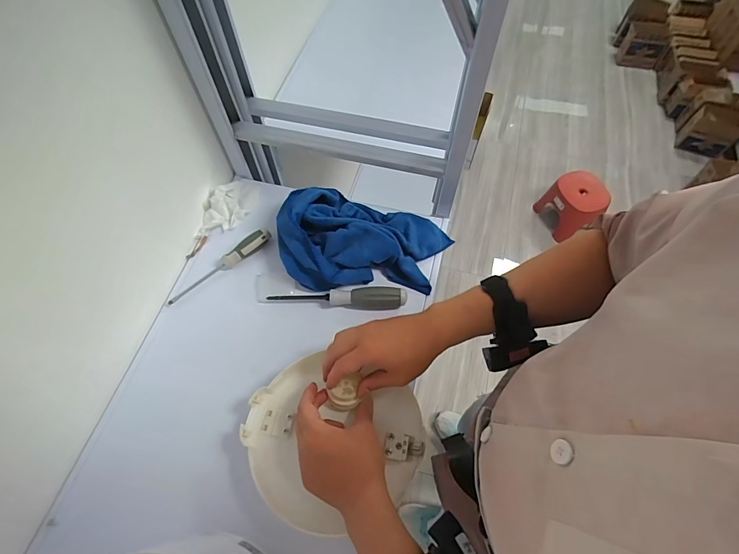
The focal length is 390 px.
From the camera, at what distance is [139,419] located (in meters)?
0.522

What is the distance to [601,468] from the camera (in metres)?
0.219

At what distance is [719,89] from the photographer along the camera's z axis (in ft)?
6.359

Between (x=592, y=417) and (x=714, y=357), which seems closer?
(x=714, y=357)

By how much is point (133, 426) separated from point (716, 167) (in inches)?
92.84

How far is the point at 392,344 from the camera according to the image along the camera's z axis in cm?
44.4

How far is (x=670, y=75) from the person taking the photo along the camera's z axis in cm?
213.4

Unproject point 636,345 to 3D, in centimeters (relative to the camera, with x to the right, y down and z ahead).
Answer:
(16.0, 4.1, 23.2)

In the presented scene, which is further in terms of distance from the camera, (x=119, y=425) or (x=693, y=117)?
(x=693, y=117)

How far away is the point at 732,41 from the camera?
6.508ft

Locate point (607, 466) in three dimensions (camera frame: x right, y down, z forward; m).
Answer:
(0.132, 0.106, 0.215)

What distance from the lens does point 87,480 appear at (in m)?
0.486

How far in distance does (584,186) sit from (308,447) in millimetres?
1750

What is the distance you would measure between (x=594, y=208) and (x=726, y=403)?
1.751 metres

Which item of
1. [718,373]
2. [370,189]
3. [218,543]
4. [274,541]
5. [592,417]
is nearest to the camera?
[718,373]

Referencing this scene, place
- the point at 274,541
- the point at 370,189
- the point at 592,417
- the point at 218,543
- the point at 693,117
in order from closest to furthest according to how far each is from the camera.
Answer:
the point at 592,417, the point at 218,543, the point at 274,541, the point at 370,189, the point at 693,117

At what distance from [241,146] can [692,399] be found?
0.694m

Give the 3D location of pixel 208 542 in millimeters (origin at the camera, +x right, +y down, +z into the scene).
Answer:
(-169, 279, 407)

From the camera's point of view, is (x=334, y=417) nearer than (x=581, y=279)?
No

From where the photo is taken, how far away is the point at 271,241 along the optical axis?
25.67 inches

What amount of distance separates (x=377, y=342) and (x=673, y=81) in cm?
262.3

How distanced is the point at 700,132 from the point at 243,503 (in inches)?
101.89

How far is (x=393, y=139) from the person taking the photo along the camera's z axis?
0.642 m
